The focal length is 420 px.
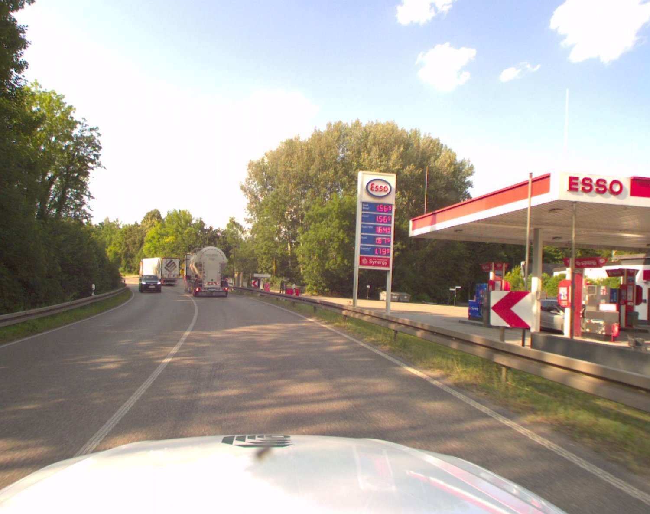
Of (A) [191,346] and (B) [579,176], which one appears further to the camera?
(B) [579,176]

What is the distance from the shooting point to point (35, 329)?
35.6 feet

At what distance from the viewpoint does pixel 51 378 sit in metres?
5.78

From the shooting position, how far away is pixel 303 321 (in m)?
14.5

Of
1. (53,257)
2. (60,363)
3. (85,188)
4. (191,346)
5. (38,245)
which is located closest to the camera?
(60,363)

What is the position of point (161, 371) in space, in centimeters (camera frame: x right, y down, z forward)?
(-270, 186, 647)

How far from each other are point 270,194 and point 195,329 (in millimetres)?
61126

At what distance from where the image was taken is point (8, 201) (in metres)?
12.5

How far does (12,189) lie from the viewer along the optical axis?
12.9 m

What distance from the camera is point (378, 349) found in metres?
9.09

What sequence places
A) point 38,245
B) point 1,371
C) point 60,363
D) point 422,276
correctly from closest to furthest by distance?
point 1,371 < point 60,363 < point 38,245 < point 422,276

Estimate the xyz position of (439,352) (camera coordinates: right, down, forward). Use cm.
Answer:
(233, 202, 944)

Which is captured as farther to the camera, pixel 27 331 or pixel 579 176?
pixel 579 176

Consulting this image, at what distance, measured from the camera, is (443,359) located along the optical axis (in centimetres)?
805

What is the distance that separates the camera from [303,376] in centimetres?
649

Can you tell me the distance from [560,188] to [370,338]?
8633 millimetres

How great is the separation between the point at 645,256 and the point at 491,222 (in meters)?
15.3

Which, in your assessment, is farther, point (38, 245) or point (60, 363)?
point (38, 245)

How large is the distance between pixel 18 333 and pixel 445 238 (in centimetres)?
2131

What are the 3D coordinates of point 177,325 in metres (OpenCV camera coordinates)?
(-4.86, 2.19, 13.01)

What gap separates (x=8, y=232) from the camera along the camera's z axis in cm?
1344

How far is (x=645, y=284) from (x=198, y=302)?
27047 mm

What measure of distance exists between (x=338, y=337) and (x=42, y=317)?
9.45 metres
